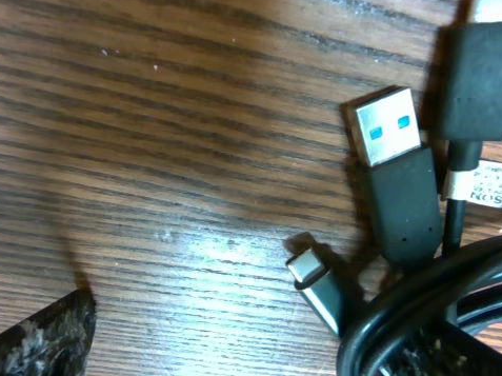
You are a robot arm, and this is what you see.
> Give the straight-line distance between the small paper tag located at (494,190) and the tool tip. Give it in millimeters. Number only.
70
